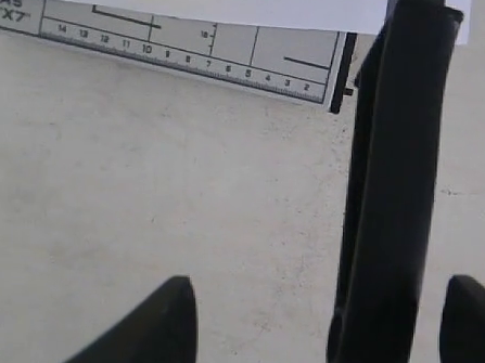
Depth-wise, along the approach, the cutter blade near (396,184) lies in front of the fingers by 23 mm.
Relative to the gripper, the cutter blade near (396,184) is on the right.
